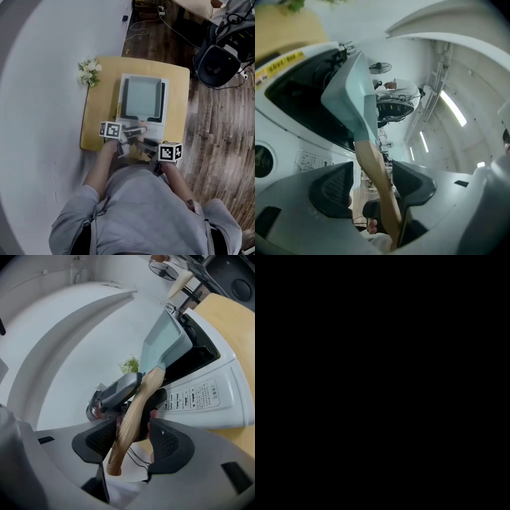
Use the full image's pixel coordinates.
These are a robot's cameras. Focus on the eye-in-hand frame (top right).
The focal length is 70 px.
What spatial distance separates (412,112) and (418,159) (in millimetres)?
4189

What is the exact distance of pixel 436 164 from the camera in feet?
12.064

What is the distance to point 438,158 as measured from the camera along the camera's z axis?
11.698 ft

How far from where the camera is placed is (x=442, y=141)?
128.54 inches

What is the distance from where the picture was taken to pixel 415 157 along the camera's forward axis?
6.073 meters

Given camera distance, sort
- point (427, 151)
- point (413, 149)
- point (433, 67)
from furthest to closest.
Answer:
point (413, 149), point (427, 151), point (433, 67)

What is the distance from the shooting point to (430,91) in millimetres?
2506

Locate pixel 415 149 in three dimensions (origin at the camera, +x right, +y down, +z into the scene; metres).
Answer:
(2.957, 1.905, 6.391)

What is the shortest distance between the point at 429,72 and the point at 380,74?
77.70 inches

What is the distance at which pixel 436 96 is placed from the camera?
240.8 cm

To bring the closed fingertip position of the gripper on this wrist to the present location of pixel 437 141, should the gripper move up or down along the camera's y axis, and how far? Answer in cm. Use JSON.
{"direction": "down", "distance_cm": 69.3}

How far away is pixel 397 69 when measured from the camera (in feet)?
7.472

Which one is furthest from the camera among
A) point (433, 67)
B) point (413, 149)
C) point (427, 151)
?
point (413, 149)

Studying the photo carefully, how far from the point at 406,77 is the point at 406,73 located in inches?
6.31

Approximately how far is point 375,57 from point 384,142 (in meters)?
6.519

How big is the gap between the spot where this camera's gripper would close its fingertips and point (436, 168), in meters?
5.287

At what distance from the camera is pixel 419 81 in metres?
2.717

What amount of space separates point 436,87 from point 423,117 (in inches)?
67.21

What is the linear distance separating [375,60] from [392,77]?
0.853 metres

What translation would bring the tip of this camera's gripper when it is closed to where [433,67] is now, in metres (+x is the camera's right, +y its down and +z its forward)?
(2.009, -2.288, 2.078)

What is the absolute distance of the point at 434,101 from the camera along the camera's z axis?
103.78 inches

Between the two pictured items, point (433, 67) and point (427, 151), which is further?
point (427, 151)

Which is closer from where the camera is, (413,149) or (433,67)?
(433,67)

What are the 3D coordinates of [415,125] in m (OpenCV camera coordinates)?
(2.061, -0.136, 4.564)

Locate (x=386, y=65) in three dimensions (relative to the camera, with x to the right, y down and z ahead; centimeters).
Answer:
(17.8, -186.9, 190.2)

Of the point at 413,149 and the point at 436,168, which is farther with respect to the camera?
the point at 413,149
